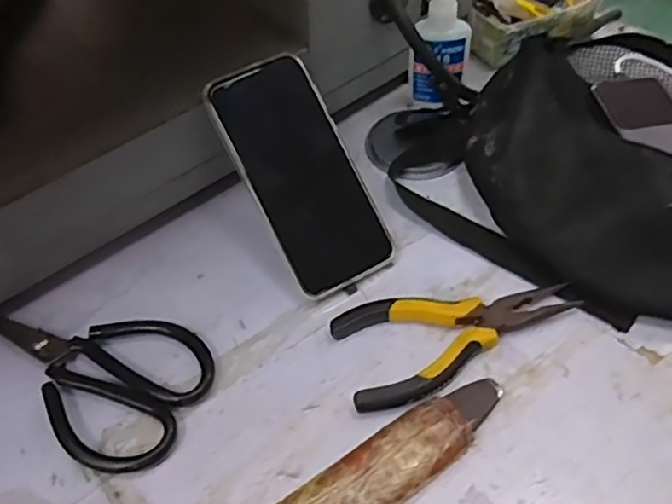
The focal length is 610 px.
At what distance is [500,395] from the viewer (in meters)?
0.37

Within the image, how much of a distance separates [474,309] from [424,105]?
0.699 ft

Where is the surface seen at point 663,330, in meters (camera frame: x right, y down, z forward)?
(0.207, 0.050, 0.393)

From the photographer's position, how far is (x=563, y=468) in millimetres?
341

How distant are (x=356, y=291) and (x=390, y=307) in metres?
0.04

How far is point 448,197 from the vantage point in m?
0.48

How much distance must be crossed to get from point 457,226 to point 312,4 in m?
0.19

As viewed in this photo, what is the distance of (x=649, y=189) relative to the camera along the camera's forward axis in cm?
40.5

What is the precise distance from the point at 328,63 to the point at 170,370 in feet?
0.86

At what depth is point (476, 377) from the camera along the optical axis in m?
0.38

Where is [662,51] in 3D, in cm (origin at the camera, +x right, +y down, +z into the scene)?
(27.0, -16.6, 51.9)

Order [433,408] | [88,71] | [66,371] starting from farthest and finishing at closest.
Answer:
[88,71], [66,371], [433,408]

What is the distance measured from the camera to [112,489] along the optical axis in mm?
349

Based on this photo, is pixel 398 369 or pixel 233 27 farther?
pixel 233 27

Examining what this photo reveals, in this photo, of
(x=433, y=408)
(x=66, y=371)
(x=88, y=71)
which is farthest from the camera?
(x=88, y=71)

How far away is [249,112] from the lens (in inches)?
16.57

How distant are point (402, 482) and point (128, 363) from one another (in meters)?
0.19

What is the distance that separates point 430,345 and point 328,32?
0.24 metres

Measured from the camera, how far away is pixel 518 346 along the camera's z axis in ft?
1.28

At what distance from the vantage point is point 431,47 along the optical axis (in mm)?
493

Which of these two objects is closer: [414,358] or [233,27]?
[414,358]

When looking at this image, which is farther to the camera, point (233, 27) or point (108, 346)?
point (233, 27)

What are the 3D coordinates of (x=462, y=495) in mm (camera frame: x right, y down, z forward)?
(70, 135, 337)
